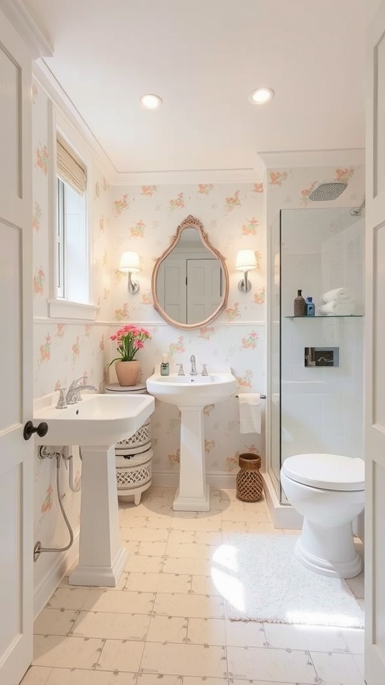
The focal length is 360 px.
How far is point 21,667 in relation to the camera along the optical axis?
1210 mm

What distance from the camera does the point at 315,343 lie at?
242 cm

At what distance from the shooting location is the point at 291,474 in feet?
6.17

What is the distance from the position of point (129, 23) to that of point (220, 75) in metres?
0.47

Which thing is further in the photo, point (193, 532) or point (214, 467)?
point (214, 467)

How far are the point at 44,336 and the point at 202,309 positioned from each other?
1325 millimetres

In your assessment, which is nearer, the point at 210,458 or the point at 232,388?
the point at 232,388

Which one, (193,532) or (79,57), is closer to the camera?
(79,57)

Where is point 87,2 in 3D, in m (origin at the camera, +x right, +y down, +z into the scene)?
(-0.39, -1.26, 1.32)

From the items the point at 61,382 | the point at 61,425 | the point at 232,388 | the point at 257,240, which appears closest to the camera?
the point at 61,425

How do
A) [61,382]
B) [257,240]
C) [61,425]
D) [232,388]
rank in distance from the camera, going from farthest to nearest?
[257,240]
[232,388]
[61,382]
[61,425]

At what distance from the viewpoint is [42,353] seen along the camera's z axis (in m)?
1.71

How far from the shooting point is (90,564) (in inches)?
68.4

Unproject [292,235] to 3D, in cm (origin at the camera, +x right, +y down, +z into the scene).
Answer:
(65, -70, 234)

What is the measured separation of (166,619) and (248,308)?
1.98 meters

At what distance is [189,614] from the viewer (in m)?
1.54

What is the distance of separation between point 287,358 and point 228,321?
1.93 ft

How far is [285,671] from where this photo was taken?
1.28 m

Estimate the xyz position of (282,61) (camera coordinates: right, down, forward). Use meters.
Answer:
(0.40, -1.26, 1.60)

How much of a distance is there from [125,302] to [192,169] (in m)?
1.12

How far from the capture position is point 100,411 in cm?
209

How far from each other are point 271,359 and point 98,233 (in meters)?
1.53

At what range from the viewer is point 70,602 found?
1.61 m
